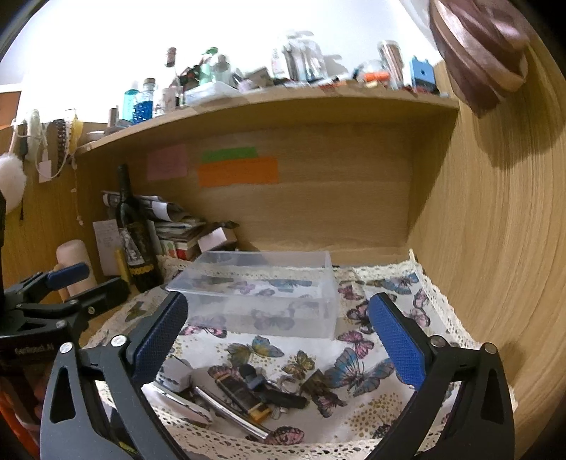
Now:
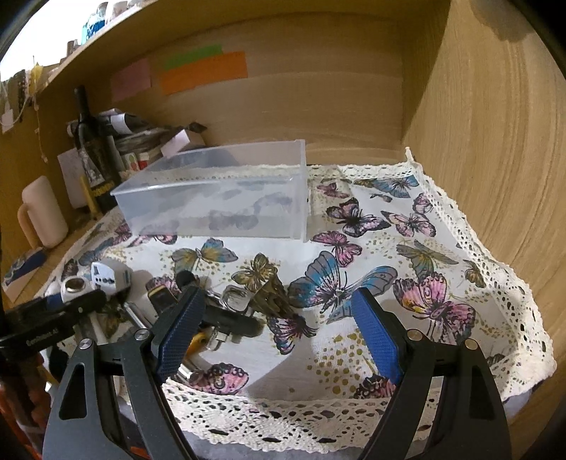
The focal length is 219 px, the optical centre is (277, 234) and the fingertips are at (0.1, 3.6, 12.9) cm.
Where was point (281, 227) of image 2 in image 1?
[313, 328]
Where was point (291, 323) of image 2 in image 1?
[328, 398]
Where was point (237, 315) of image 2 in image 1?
[291, 395]
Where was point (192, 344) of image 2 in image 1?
[262, 415]
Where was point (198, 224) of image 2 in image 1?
[244, 322]
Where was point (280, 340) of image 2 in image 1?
[322, 409]
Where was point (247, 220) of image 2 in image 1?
[285, 321]
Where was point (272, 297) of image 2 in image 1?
[318, 384]
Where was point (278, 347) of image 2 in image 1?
[321, 413]
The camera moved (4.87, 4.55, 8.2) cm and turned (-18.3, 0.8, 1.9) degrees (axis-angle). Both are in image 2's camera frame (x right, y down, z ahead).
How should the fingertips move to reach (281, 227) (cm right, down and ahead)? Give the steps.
In image 1: (313, 328)
Lens distortion: too large to triangulate
Depth by eye ≈ 23.3 cm
Right of the camera = (x - centre x) · depth / focal length = (281 - 277) · 23.3 / 219 = 0.4 cm
Down from the camera = (y - centre y) · depth / focal length = (227 - 234) · 23.3 / 219 = -0.7 cm
Offset = (right, down, depth) - fingertips = (0.4, -0.7, 23.3) - (0.1, 3.6, 12.9) = (0.3, -4.3, 10.4) cm
Would closing now pinch that exact spot? no
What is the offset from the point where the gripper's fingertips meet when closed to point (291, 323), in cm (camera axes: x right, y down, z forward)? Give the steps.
In image 1: (328, 398)
Lens distortion: too large to triangulate
Depth by eye ≈ 15.7 cm
Right of the camera ≈ 1.1 cm
Down from the camera ≈ 6.7 cm
Offset = (right, down, depth) - fingertips = (1.1, 6.7, 15.7) - (0.1, 3.6, 12.9) = (1.0, 3.1, 2.8) cm
Would closing now pinch that exact spot? no
